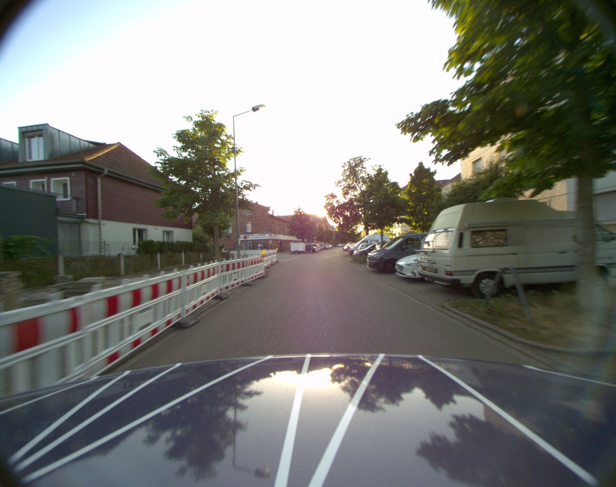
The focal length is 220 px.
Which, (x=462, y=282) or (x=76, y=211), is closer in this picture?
(x=462, y=282)

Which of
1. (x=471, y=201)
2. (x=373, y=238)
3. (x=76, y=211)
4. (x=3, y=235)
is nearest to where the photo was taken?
(x=3, y=235)

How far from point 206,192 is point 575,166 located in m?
12.1

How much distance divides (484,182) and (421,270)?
10.7 metres

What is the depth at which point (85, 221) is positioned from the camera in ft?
38.1

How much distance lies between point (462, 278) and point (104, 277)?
46.8ft

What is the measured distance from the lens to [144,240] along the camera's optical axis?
1526cm

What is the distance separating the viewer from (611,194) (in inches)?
477

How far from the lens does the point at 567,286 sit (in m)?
5.25

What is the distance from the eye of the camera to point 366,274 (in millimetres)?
11596

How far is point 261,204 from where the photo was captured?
139ft

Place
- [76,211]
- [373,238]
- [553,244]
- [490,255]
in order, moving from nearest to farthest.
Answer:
[490,255] → [553,244] → [76,211] → [373,238]

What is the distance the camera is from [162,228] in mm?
16636

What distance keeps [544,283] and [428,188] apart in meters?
23.9

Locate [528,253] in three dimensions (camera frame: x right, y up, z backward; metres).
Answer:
(5.31, -0.19, -5.24)

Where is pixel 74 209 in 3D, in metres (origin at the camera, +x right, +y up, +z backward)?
(-12.58, 1.92, -11.57)

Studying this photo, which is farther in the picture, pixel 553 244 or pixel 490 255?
pixel 553 244

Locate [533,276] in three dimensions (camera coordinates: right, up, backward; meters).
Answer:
(5.36, -0.74, -5.18)

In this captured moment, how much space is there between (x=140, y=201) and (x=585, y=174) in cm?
1970

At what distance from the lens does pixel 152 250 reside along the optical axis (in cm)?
1332

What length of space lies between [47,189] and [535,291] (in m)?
22.1

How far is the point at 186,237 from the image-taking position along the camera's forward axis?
63.3 ft
